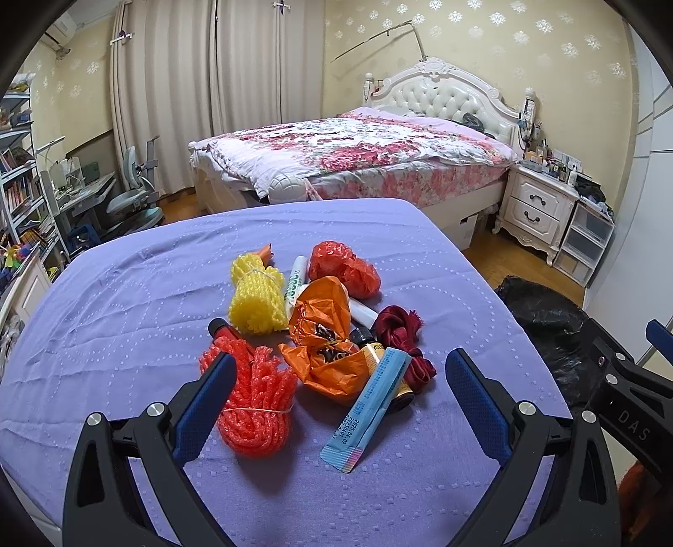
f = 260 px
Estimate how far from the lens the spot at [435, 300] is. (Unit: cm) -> 25.2 cm.
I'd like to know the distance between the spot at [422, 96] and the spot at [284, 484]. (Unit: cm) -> 272.2 cm.
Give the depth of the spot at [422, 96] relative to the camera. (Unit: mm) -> 1892 mm.
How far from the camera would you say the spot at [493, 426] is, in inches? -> 2.6 in.
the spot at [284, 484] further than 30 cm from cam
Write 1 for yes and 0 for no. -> 0
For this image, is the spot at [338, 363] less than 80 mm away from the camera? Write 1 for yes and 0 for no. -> 0
